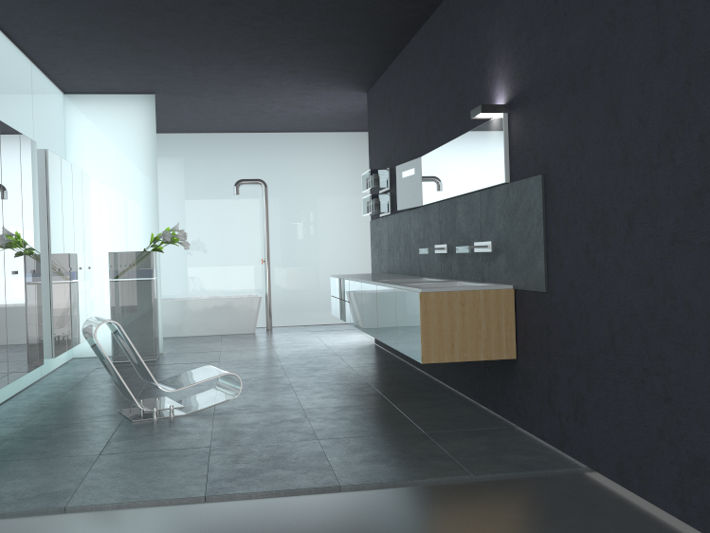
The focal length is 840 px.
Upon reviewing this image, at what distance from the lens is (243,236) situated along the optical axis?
16223 mm

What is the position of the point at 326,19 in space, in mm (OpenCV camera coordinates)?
(-293, -2547, 8651)

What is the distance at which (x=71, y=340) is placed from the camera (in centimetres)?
992

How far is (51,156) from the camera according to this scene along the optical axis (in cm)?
912

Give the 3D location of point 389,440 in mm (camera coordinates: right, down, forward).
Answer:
(248, 1260, 6100)

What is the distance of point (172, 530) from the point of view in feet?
14.1

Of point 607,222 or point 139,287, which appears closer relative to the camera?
point 607,222

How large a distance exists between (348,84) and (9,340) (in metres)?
6.46

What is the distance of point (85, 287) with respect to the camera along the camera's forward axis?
433 inches

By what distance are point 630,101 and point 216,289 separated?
1251 centimetres

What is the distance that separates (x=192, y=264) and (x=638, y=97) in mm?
12637

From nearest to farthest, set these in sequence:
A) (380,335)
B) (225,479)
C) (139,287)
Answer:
(225,479), (380,335), (139,287)

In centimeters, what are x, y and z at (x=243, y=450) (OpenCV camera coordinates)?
(-79, 130, 593)

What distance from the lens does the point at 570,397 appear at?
5.38 m

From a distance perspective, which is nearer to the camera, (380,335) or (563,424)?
(563,424)

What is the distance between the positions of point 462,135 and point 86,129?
6681 millimetres

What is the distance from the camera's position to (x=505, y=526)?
4.17 m

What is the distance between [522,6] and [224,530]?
4.07 meters

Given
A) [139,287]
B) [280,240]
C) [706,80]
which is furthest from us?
[280,240]

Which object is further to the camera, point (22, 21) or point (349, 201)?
point (349, 201)

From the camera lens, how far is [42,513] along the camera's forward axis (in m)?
4.68

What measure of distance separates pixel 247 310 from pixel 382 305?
7621 mm

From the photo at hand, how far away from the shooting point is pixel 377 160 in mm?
11956
